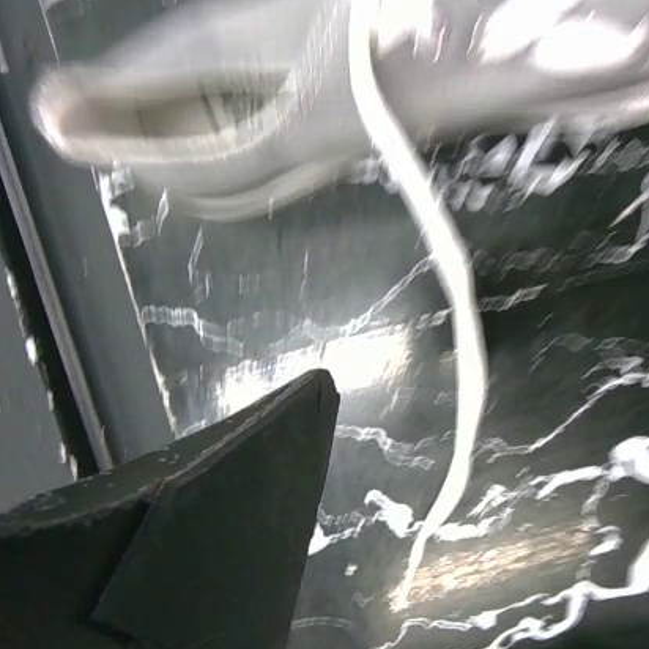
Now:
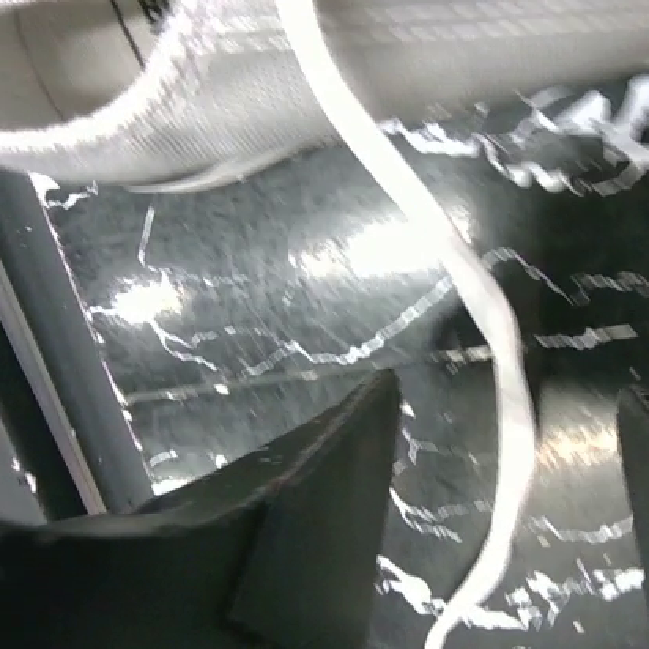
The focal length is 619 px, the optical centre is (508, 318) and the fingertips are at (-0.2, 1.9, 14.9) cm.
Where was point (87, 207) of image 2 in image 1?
[150, 244]
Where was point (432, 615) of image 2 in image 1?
[411, 537]
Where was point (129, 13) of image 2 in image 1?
[212, 95]
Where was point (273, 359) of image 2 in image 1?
[289, 334]
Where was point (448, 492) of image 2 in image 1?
[422, 427]
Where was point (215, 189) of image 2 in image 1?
[250, 215]
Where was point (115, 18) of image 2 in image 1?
[201, 97]
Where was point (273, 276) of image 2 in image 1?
[292, 273]
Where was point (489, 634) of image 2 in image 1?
[454, 545]
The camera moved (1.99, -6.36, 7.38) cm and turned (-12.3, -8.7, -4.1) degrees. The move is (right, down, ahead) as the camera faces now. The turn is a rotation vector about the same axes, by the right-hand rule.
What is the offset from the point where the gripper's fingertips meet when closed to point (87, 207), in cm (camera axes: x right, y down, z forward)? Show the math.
Same point in image 1: (150, 244)
Lens distortion: small
Corrected for the turn = (150, 244) rotated by (12.3, 8.7, 4.1) degrees = (262, 92)
Shift in x = 262 - 87 = 175 px
Pixels from centre = 262 - 508 = -246 px
Depth = (focal length * move right - pixels from centre * move ahead) / shift = (619 * 1.99 - (-246) * 7.38) / 175 = (1231.81 - (-1815.48)) / 175 = 3047.29 / 175 = 17.4 cm
Right of the camera ≈ -12.0 cm
Down from the camera ≈ -3.2 cm
Offset = (right, down, depth) - fingertips = (-12.0, -3.2, 17.4) - (-0.2, 1.9, 14.9) = (-11.8, -5.1, 2.5) cm
Would the fingertips close on that exact spot? no
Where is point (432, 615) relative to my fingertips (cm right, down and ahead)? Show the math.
Same point in image 1: (411, 537)
Lens distortion: small
Corrected for the turn = (411, 537) rotated by (12.3, 8.7, 4.1) degrees = (499, 390)
Shift in y = 390 - 615 = -225 px
Pixels from centre = 390 - 318 = 72 px
Depth = (focal length * move down - pixels from centre * move ahead) / shift = (619 * (-6.36) - 72 * 7.38) / (-225) = (-3936.84 - 531.36) / (-225) = -4468.2 / (-225) = 19.9 cm
Right of the camera = (x - centre x) * depth / focal length = (432 - 508) * 19.9 / 619 = -2.4 cm
Down from the camera = (y - centre y) * depth / focal length = (615 - 318) * 19.9 / 619 = 9.5 cm
Offset = (right, down, depth) - fingertips = (-2.4, 9.5, 19.9) - (-0.2, 1.9, 14.9) = (-2.2, 7.6, 5.0) cm
Would the fingertips close on that exact spot? no
